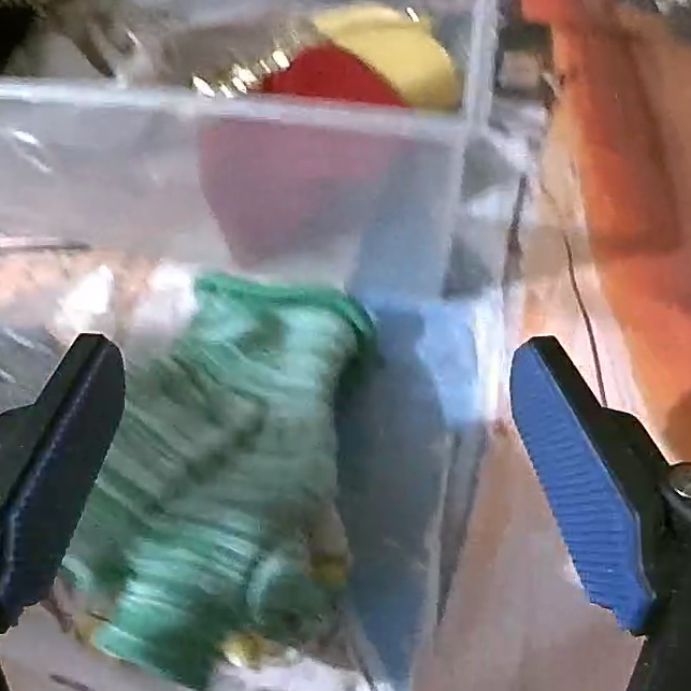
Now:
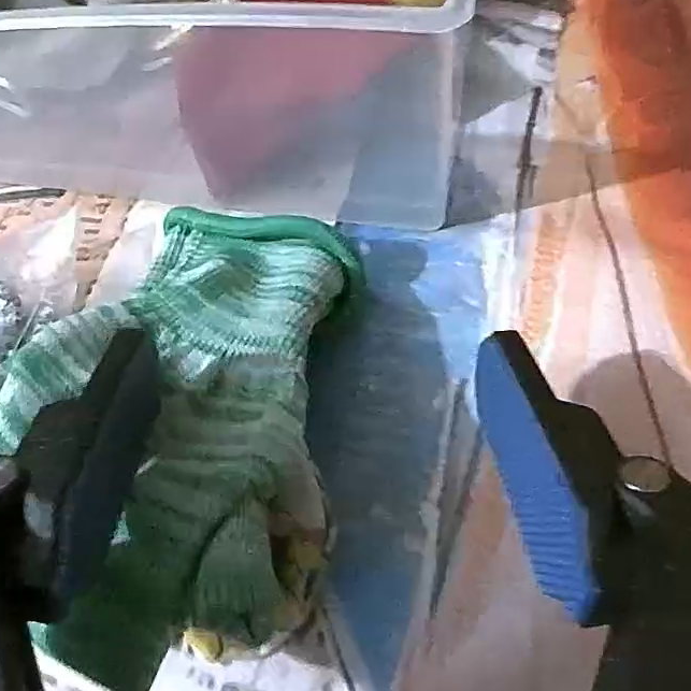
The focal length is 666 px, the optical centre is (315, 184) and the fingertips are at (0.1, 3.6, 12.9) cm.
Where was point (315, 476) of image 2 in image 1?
[336, 510]
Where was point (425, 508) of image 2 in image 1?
[428, 539]
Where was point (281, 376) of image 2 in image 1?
[313, 421]
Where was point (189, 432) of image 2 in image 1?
[239, 465]
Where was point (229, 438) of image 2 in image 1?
[274, 471]
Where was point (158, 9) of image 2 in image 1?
[190, 92]
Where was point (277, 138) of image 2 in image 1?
[295, 215]
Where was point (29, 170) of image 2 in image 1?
[53, 223]
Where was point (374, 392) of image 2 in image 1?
[384, 439]
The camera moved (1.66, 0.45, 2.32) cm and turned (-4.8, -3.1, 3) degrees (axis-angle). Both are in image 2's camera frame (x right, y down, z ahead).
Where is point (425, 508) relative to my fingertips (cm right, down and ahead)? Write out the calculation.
Same point in image 1: (428, 539)
Lens distortion: too large to triangulate
Depth by eye ≈ 12.4 cm
Right of the camera ≈ 2.2 cm
Down from the camera ≈ 6.7 cm
From the fingertips = (right, down, depth) - fingertips = (2.2, 6.7, 12.4) - (0.1, 3.6, 12.9) = (2.1, 3.1, -0.5) cm
Between the fingers? no
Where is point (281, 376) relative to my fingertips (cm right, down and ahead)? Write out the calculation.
Same point in image 1: (313, 421)
Lens distortion: small
With the camera's turn undone = (313, 421) rotated by (4.8, 3.1, -3) degrees = (359, 359)
Shift in x = 359 - 281 = 78 px
Pixels from centre = 359 - 315 = 44 px
Depth = (focal length · move right - pixels from centre · move ahead) / shift = (666 · 1.66 - 44 · 2.32) / 78 = (1105.56 - 102.08) / 78 = 1003.48 / 78 = 12.9 cm
Right of the camera = (x - centre x) · depth / focal length = (281 - 315) · 12.9 / 666 = -0.7 cm
Down from the camera = (y - centre y) · depth / focal length = (376 - 184) · 12.9 / 666 = 3.7 cm
From the fingertips = (right, down, depth) - fingertips = (-0.7, 3.7, 12.9) - (0.1, 3.6, 12.9) = (-0.8, 0.1, 0.0) cm
Between the fingers? yes
